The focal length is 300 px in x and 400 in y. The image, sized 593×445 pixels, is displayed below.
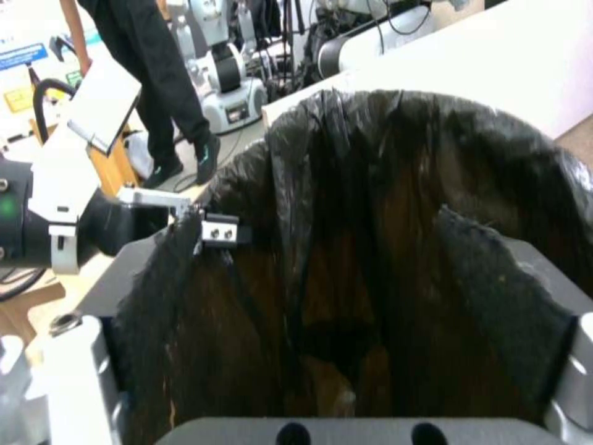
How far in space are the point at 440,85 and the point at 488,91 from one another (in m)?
0.197

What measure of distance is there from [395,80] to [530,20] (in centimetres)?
50.4

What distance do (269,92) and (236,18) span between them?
484 millimetres

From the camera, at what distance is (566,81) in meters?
1.010

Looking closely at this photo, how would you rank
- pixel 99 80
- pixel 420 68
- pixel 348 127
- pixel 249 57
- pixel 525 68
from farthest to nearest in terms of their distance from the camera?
pixel 249 57 > pixel 525 68 > pixel 420 68 > pixel 348 127 > pixel 99 80

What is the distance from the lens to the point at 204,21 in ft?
7.282

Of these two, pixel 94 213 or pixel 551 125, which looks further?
pixel 551 125

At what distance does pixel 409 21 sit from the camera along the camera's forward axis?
1272mm

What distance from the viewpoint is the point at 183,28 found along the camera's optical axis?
7.186 ft

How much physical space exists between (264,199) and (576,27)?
1.243 metres

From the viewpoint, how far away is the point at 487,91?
2.792ft

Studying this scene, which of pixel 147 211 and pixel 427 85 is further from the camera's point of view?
pixel 427 85

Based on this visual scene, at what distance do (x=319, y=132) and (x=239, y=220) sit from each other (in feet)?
0.284

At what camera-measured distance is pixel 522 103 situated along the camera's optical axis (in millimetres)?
936

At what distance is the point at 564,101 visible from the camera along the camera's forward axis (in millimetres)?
1036

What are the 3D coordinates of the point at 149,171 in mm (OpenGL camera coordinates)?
(-974, 253, -1988)

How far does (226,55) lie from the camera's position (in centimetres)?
225.8

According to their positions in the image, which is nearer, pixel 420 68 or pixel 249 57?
pixel 420 68

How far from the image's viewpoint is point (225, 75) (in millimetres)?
2229

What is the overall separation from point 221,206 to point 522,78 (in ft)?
3.419

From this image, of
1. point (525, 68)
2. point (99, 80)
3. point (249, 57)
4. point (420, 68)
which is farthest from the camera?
point (249, 57)

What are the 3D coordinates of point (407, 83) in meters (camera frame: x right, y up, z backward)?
(0.263, 0.249, -0.718)

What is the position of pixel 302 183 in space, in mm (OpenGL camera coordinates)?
(4, 23, -241)
